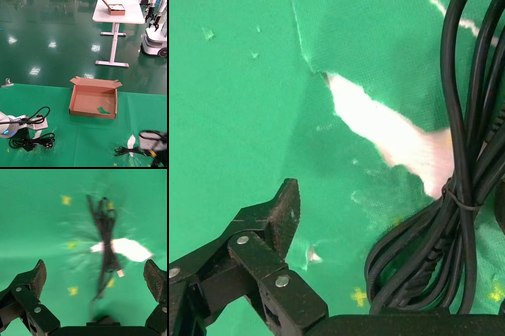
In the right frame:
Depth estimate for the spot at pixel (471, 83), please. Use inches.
About 5.0in from the camera.
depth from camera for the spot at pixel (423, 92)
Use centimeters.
Roughly 14.9cm from the viewpoint.
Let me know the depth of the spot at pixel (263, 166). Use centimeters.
Its depth is about 21.2cm.
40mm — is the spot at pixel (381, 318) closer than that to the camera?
No.
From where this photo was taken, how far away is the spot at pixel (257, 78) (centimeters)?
Looks like 19.1cm.
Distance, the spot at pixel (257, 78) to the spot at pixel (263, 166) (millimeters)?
approx 57mm
